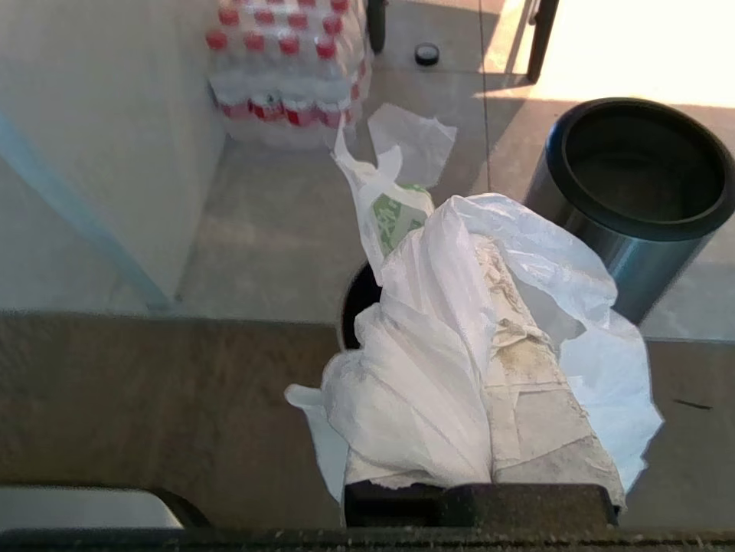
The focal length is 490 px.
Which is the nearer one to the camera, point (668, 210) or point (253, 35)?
point (668, 210)

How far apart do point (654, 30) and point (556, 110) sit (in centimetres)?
40.9

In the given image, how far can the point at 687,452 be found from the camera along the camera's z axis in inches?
25.91

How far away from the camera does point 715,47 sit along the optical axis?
110.1cm

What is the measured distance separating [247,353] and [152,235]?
223 millimetres

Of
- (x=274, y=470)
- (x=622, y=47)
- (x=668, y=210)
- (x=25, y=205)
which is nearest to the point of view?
(x=668, y=210)

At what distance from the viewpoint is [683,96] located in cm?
102.1

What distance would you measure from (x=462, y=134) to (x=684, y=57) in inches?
23.41

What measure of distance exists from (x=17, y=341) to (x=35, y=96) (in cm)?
45.4

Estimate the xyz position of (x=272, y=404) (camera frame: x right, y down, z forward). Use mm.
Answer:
(-139, 188, 737)

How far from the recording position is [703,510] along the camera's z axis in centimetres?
62.2

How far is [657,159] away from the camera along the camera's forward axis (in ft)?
1.93

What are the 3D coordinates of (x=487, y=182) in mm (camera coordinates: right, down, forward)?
(227, -176, 925)

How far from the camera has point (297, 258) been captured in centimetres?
86.2

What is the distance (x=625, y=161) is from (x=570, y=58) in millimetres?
622

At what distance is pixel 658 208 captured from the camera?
57.0cm

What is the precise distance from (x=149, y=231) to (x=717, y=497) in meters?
0.88

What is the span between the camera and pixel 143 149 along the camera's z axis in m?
0.72

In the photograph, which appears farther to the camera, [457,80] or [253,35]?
[457,80]

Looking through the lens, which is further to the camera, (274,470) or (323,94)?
(323,94)

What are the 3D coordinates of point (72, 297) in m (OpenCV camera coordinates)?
(-0.485, 0.035, 0.853)

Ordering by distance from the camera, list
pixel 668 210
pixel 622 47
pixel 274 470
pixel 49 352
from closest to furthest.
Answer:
pixel 668 210, pixel 274 470, pixel 49 352, pixel 622 47

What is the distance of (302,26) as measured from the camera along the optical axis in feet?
2.81
